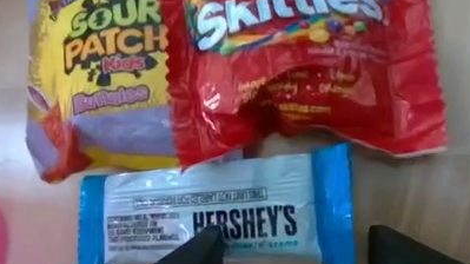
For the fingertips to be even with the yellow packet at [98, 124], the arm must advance 0.8 inches.
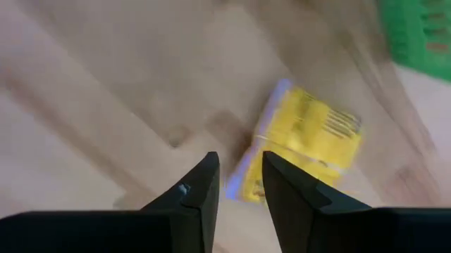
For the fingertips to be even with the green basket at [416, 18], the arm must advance 1.3 inches.
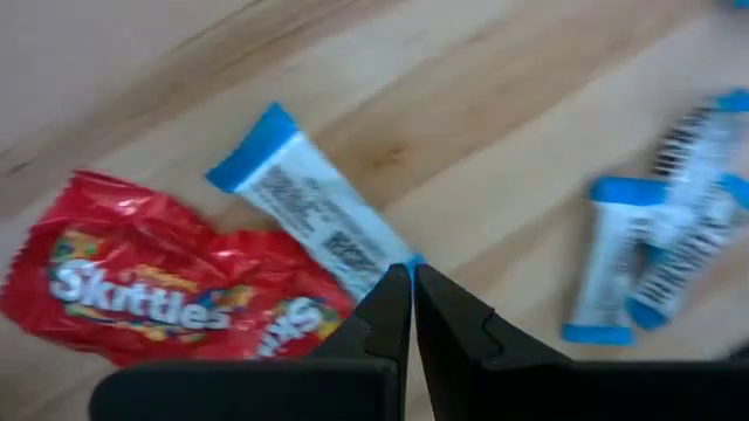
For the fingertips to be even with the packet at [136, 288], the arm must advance 0.5 inches.
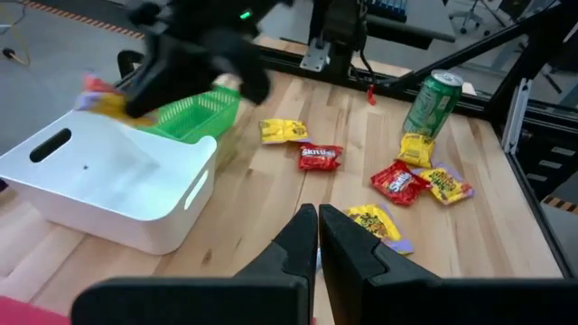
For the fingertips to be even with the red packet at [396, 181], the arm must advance 12.5 inches.
